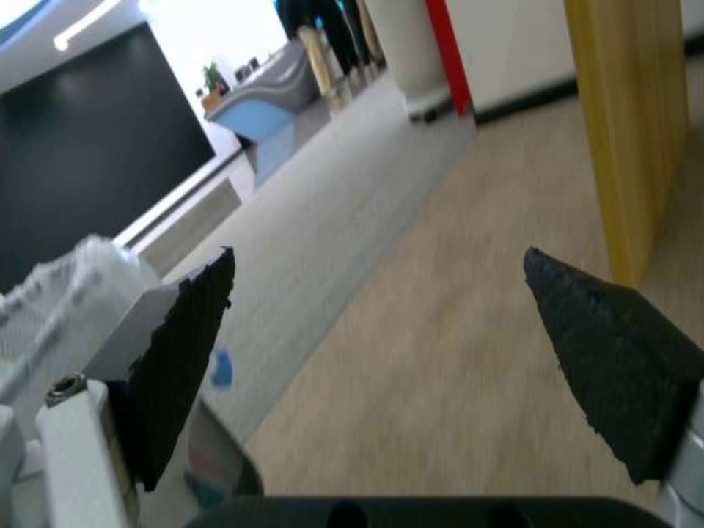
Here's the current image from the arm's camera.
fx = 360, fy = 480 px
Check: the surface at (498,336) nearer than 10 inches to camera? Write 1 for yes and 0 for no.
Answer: 0
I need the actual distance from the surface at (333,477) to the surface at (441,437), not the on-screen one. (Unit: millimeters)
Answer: 184 millimeters
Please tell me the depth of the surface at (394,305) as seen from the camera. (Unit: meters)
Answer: 0.776 meters
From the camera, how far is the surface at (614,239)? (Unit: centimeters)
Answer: 46.8 centimeters
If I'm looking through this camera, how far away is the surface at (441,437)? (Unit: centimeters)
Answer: 50.3 centimeters
